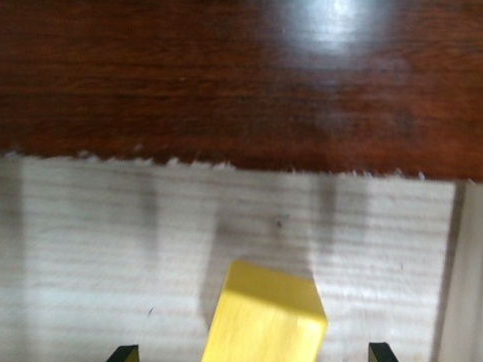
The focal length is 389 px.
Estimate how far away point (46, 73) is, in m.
0.12
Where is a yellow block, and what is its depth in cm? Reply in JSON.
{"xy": [263, 333], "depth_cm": 17.2}
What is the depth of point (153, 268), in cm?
21.8
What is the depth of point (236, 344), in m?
0.17
